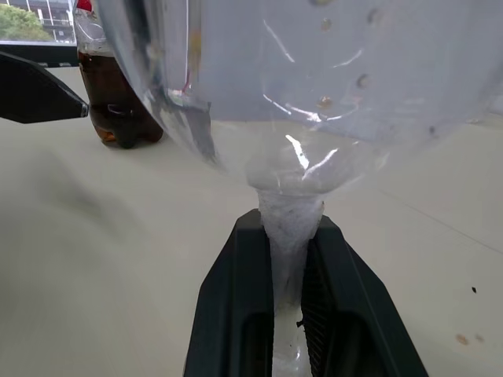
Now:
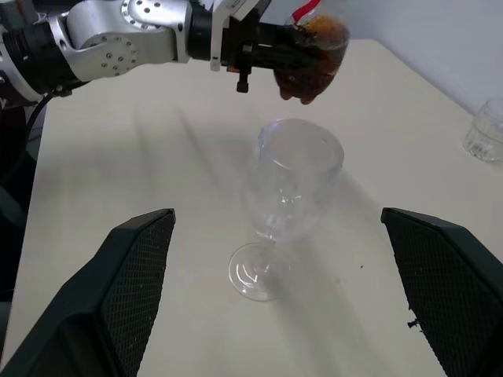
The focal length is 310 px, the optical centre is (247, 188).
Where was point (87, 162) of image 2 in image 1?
out of view
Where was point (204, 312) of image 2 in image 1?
out of view
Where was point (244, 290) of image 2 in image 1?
out of view
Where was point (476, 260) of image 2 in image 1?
on the gripper
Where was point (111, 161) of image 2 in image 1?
out of view
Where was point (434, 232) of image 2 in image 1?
on the gripper
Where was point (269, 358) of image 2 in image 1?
out of view
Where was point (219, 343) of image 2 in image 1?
out of view
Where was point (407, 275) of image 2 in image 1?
on the gripper
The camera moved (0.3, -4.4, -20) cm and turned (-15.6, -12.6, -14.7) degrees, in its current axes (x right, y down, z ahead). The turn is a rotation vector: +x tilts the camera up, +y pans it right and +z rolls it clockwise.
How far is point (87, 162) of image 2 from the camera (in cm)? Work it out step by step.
Match in image 1: out of view, so can't triangulate
Depth: about 40.3 cm
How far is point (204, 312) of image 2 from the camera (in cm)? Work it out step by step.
Match in image 1: out of view, so can't triangulate
Depth: about 29.4 cm
